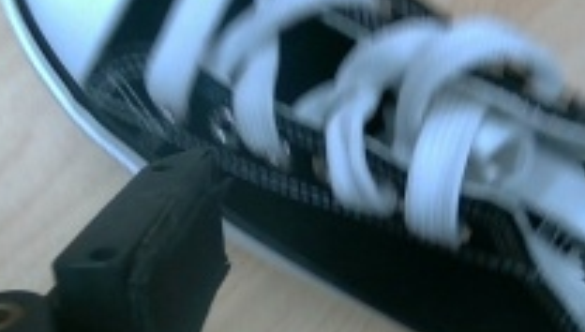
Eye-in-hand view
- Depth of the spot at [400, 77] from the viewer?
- Looks like 13.5 centimeters.
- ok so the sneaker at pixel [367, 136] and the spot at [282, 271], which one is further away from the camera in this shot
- That's the spot at [282, 271].
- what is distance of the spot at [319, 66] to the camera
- Close to 15.2 centimeters.
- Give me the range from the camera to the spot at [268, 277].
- I'd say 20.0 centimeters.
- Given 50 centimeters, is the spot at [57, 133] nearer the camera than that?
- Yes
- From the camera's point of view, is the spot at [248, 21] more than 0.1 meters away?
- Yes
